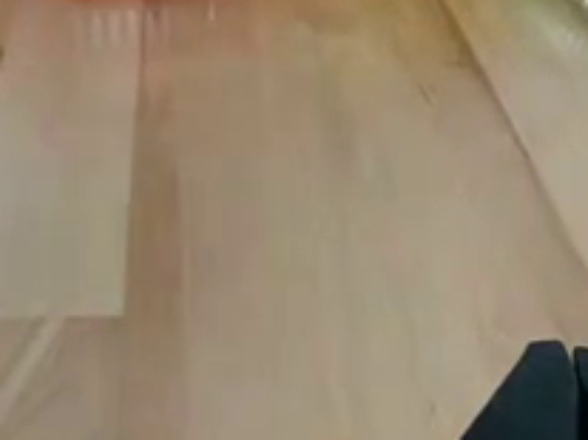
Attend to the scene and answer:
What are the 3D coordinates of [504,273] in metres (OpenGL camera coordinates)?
(0.065, -0.017, -0.280)

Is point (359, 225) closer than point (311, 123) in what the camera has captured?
Yes

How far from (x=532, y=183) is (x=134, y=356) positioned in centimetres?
15.4

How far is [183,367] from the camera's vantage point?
0.240 meters

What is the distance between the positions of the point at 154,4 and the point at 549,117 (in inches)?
6.65

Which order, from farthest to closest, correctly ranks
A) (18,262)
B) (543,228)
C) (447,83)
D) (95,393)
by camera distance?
(447,83) > (543,228) > (18,262) > (95,393)

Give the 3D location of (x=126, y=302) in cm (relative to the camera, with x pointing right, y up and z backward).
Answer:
(-4.2, -2.2, -25.7)

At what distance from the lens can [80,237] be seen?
0.277 metres

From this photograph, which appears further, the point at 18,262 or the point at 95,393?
the point at 18,262

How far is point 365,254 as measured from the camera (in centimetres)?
28.2

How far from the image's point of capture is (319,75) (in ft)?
1.206

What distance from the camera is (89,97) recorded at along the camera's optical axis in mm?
337

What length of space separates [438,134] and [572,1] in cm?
17.2

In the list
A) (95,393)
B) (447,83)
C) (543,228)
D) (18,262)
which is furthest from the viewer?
(447,83)

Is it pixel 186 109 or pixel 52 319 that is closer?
pixel 52 319

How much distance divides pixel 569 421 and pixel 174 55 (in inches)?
12.06

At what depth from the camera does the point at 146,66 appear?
1.177 feet

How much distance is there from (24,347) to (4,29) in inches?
6.57

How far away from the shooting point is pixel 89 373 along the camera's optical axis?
237 millimetres

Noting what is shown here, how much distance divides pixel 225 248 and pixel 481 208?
87 mm

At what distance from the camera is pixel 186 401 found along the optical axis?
0.231 metres

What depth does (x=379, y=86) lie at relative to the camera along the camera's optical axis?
1.203 feet

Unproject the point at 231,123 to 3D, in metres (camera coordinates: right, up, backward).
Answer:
(-0.020, 0.033, -0.334)
